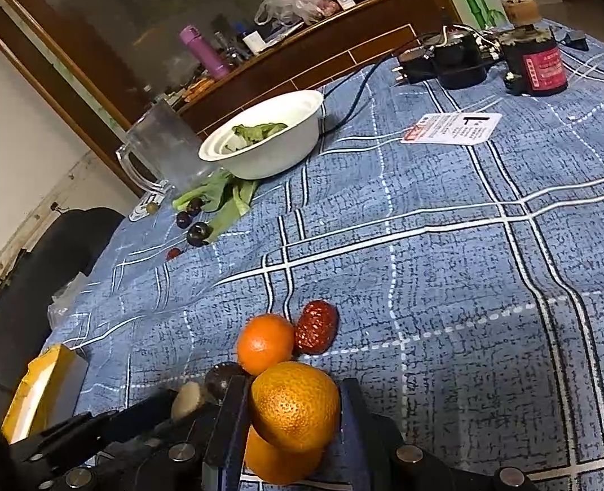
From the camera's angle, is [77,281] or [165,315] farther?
[77,281]

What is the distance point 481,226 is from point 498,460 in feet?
0.407

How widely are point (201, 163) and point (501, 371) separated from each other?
45.4cm

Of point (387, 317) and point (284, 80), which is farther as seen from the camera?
point (284, 80)

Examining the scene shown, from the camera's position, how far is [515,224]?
16.6cm

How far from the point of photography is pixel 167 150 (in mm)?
452

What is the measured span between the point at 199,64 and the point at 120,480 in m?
1.421

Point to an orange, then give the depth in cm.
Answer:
(295,406), 9.4 cm

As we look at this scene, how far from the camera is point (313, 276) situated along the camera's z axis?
0.731 ft

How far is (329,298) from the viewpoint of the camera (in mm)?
197

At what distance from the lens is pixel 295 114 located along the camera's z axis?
0.390 m

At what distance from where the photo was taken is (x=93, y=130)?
52.78 inches

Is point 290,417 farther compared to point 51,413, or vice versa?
point 51,413

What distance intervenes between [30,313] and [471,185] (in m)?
1.334

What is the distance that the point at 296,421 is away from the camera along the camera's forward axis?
92 millimetres

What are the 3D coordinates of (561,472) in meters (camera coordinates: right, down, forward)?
(0.094, 0.074, 0.076)

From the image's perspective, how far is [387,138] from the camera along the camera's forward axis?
310 mm

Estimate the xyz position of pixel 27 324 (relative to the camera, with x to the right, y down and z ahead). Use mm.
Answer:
(-969, 238, 918)
